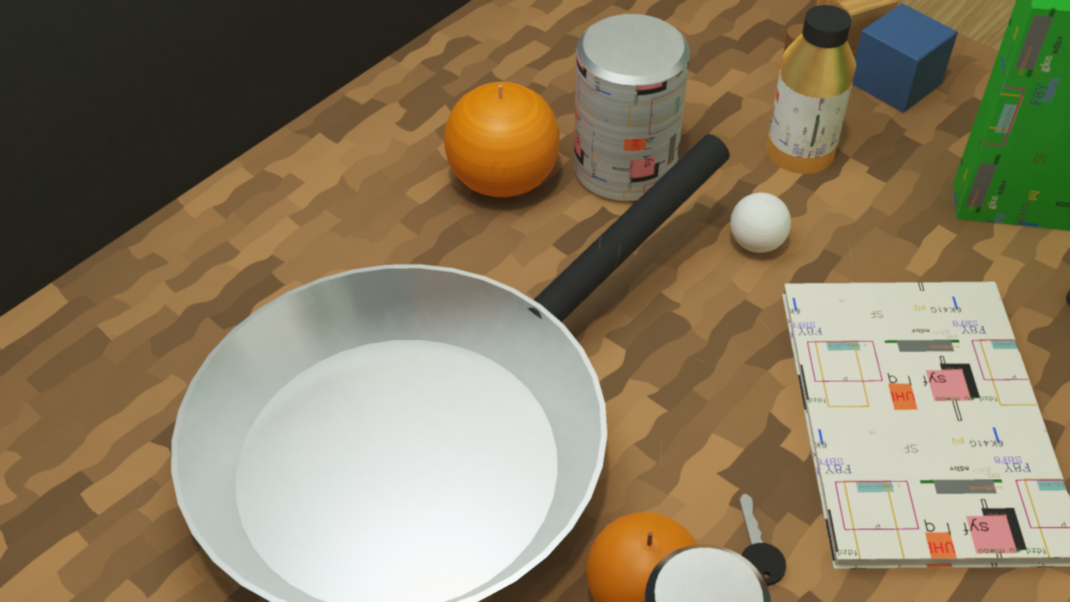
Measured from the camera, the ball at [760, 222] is 0.794 meters away.
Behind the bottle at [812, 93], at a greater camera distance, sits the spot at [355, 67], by 0.238 meters.
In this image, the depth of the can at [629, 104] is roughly 0.786 meters.
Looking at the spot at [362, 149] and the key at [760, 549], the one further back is the spot at [362, 149].
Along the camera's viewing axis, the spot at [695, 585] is 0.512 meters out.
